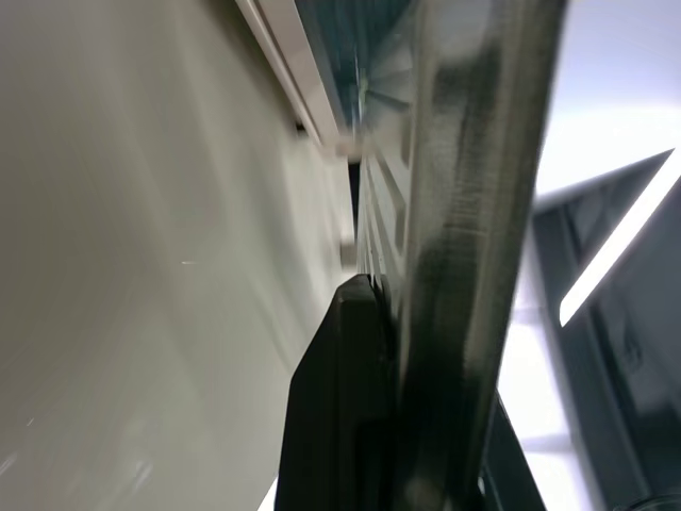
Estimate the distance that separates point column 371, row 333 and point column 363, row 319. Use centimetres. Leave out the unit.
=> 0.3
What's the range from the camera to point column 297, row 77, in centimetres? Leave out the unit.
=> 26.2
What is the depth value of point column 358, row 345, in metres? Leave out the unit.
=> 0.066
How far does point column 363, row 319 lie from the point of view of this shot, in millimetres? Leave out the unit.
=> 70
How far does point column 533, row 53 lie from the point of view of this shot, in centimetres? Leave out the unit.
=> 4.6
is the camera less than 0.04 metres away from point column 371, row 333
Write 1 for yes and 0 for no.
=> 0
